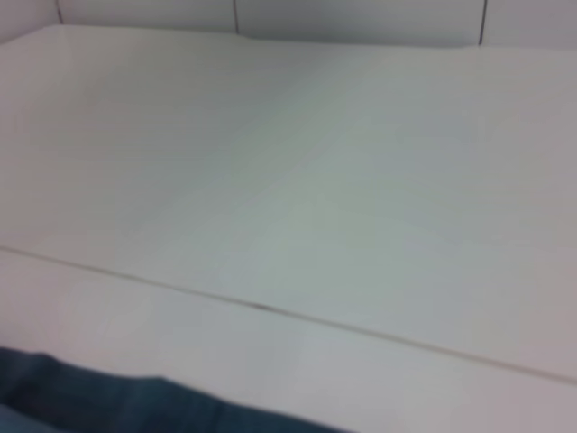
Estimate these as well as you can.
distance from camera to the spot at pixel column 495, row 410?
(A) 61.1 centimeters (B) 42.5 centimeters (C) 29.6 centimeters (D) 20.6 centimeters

C

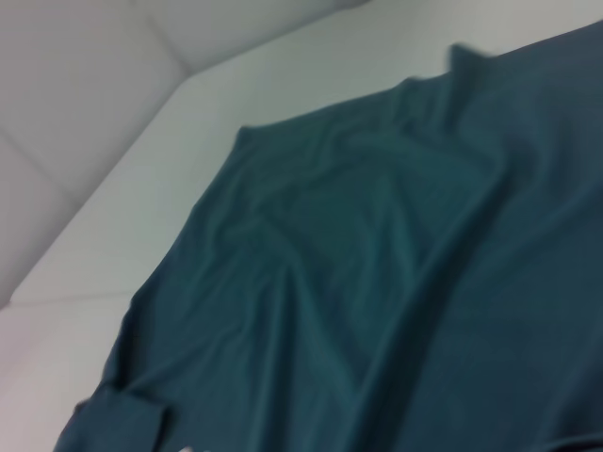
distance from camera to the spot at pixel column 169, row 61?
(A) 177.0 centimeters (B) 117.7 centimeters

B

